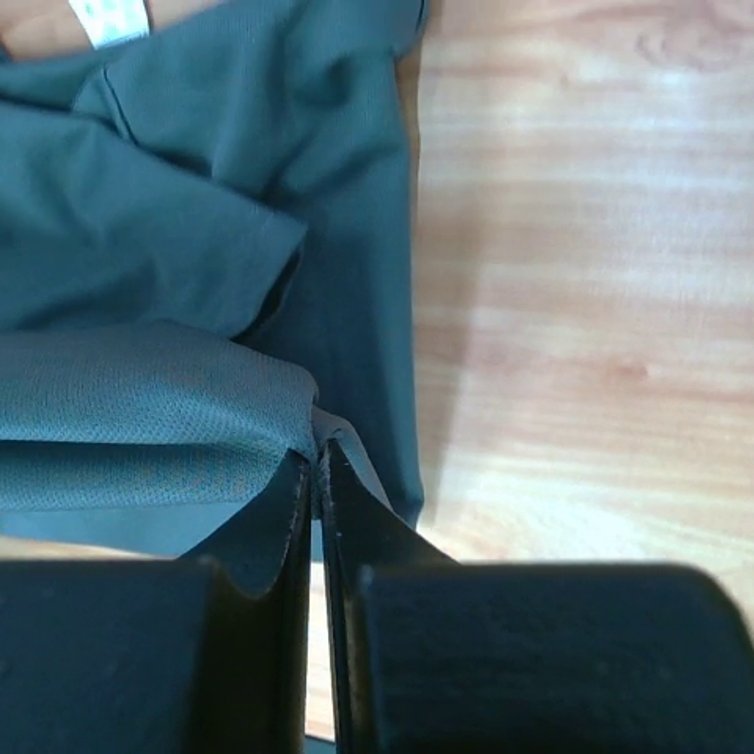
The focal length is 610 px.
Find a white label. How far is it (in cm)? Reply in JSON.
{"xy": [112, 22], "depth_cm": 19.5}
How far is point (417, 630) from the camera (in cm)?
3.2
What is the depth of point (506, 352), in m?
0.212
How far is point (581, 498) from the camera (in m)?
0.230
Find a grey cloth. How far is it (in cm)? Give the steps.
Position in the image: (129, 208)
Opposite edges: (125, 44), (125, 547)
Apparent span = 547 - 44 = 503 px
True span ≈ 17.4 cm
Depth = focal length × true span / apparent span = 610 × 17.4 / 503 = 21.1 cm
